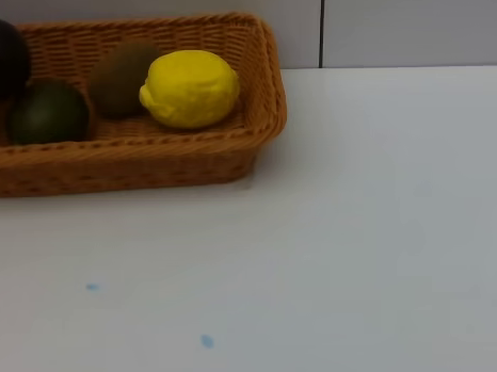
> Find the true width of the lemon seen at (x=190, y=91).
8.4 cm
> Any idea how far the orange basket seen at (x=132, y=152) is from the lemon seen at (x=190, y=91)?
9.2 cm
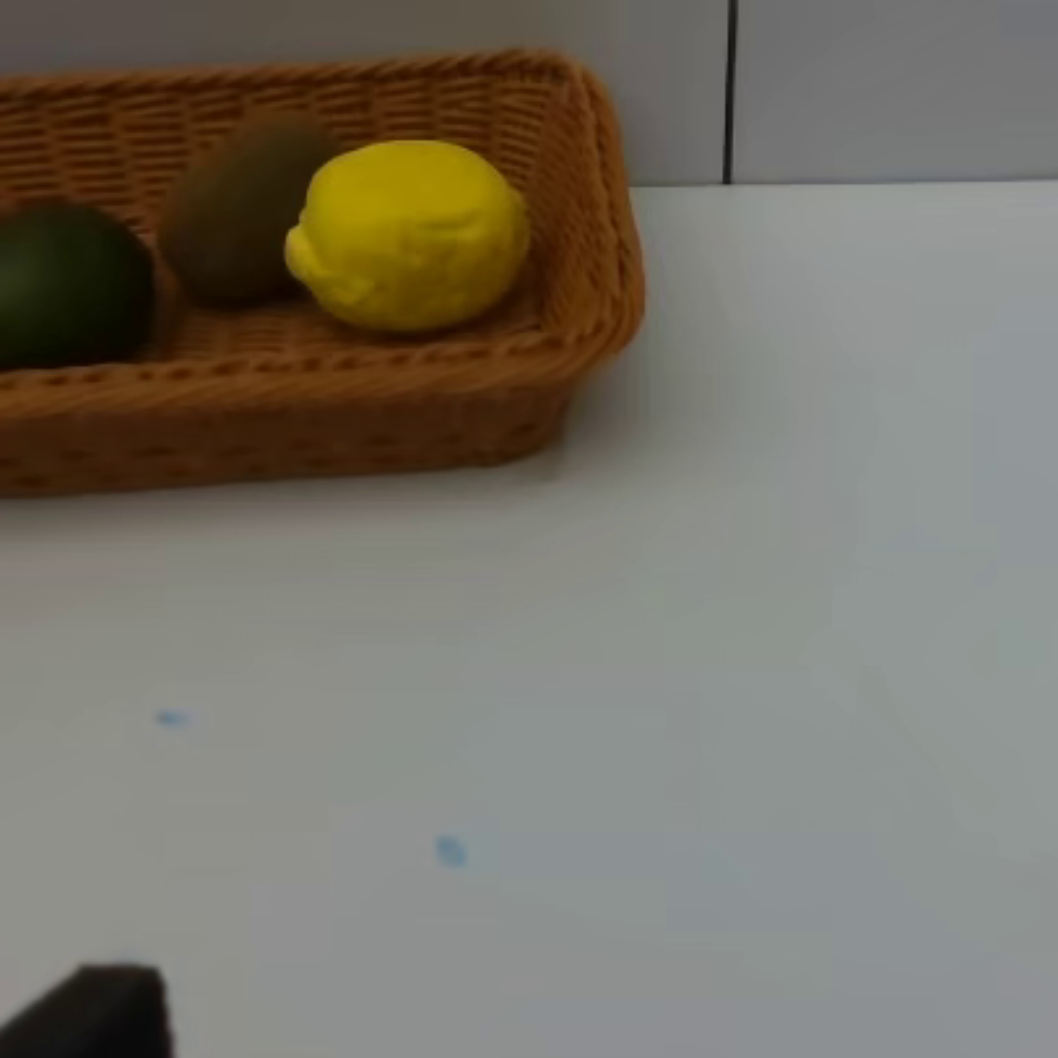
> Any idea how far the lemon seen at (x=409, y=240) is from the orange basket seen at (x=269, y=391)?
9.3 cm
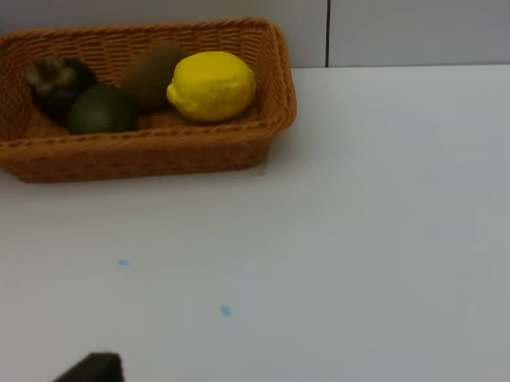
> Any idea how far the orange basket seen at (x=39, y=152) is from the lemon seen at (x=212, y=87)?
16.4 cm
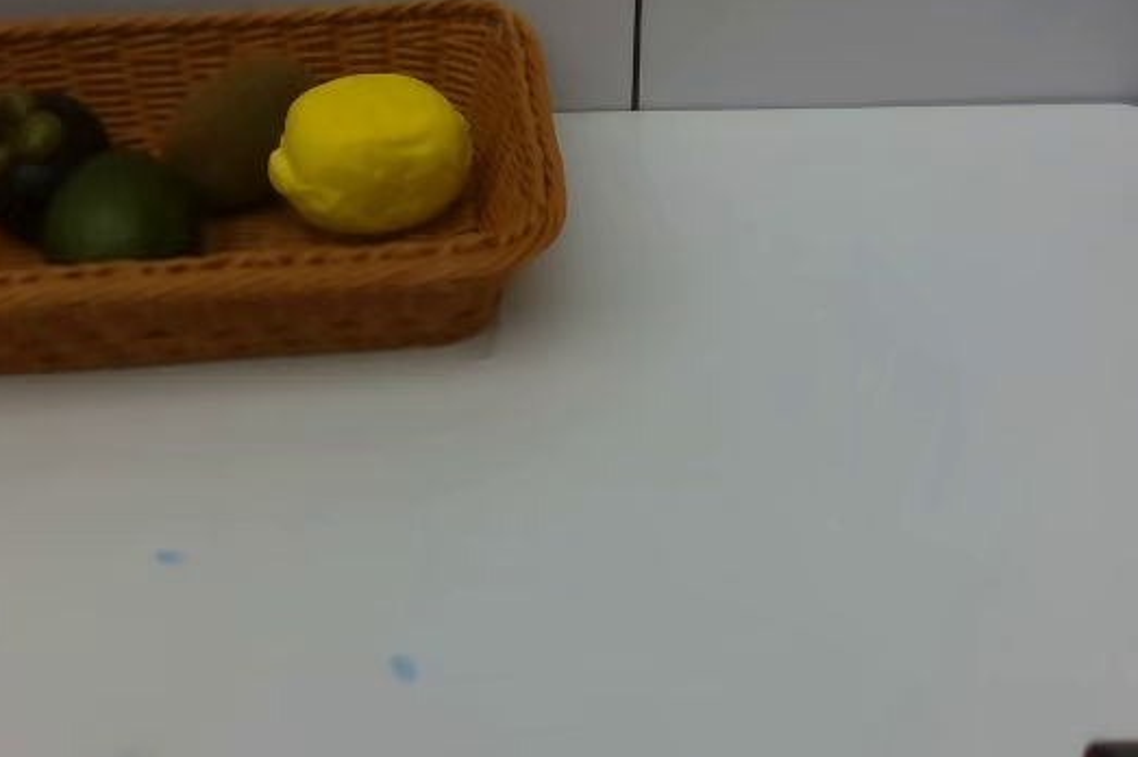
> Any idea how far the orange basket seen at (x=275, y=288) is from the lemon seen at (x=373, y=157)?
9.0 cm
